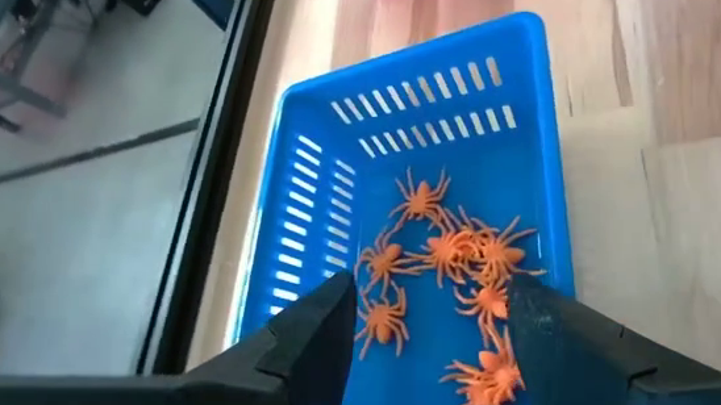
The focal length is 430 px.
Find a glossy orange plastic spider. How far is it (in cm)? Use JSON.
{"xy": [490, 300], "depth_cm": 16.5}
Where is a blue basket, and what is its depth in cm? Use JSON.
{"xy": [419, 111], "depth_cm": 18.5}
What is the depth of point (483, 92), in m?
0.172
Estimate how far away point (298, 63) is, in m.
0.291
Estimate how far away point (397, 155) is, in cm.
20.9
